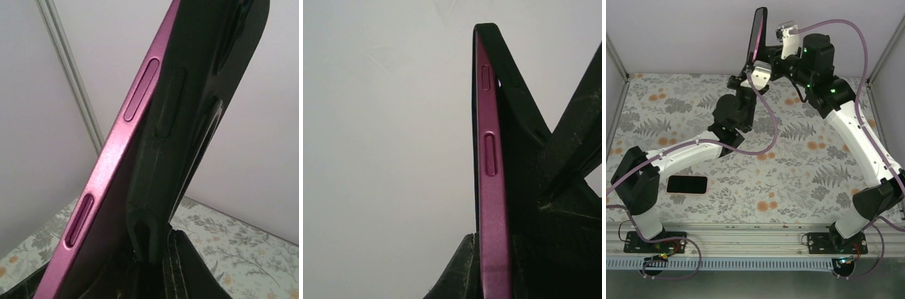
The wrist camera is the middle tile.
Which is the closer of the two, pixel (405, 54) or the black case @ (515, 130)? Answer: the black case @ (515, 130)
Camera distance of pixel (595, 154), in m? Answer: 0.076 m
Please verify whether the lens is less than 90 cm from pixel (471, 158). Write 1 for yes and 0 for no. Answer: 1
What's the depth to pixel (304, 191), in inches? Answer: 19.8 in
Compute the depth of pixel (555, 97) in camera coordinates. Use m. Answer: 0.435 m
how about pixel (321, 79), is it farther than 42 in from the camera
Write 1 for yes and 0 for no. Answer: 0
